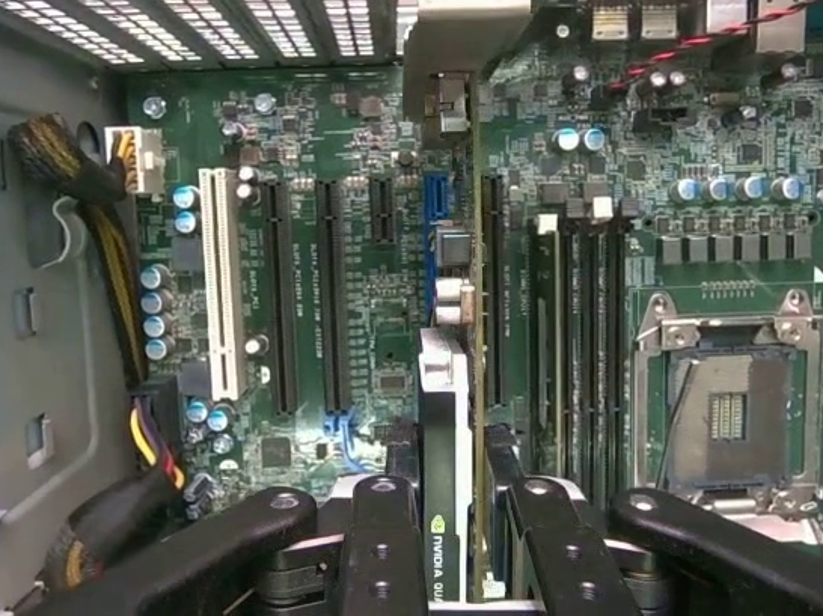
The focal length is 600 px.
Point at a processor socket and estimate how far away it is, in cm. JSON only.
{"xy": [724, 413], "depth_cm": 24.0}
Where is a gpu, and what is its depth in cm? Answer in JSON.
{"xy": [445, 472], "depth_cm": 13.3}
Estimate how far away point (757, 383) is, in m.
0.237
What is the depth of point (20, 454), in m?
0.167
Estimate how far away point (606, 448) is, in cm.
24.0
